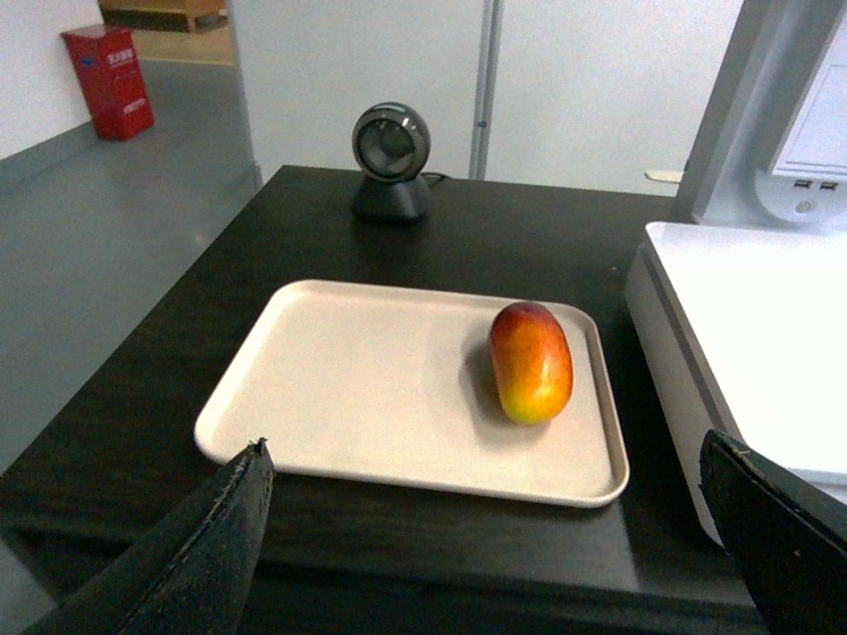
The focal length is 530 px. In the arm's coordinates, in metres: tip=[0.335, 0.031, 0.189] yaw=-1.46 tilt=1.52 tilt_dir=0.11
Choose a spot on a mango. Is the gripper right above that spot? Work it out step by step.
Mango: pixel (530, 361)
Where the gripper would land: below the picture
Error right in the picture ≈ 0.069 m
Error up in the picture ≈ 0.233 m
Picture right, in the arm's axes = (cos(yaw), sin(yaw)) = (cos(-1.46), sin(-1.46)) = (0.111, -0.994)
Picture up, in the arm's axes = (-sin(yaw), cos(yaw)) = (0.994, 0.111)
Move = error right × picture right + error up × picture up = 0.069 × (0.111, -0.994) + 0.233 × (0.994, 0.111) = (0.239, -0.043) m
Target = tip + move = (0.335, 0.031) + (0.239, -0.043) = (0.574, -0.012) m
Distance to move = √(0.239² + (-0.043)²) = 0.243 m
Lined up (within 0.02 m)? 0.243 ≥ 0.02, so no
